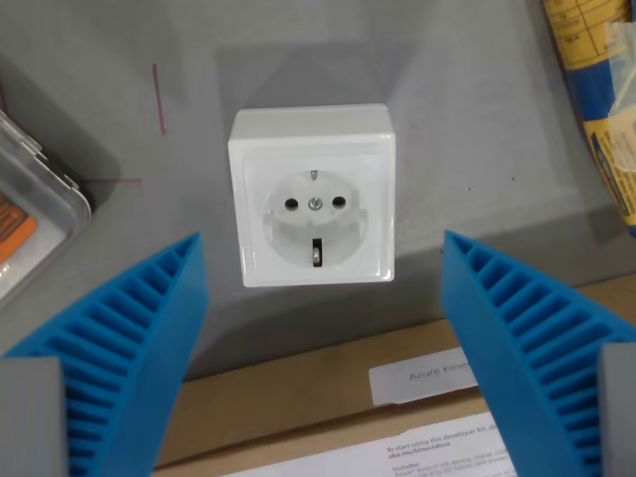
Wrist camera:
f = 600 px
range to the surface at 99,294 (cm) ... 11.3
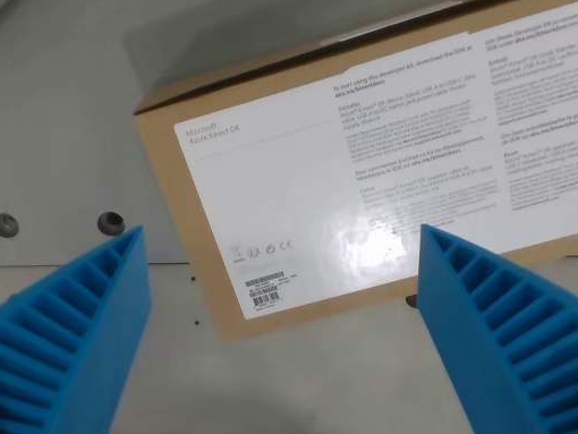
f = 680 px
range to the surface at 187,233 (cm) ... 39.2
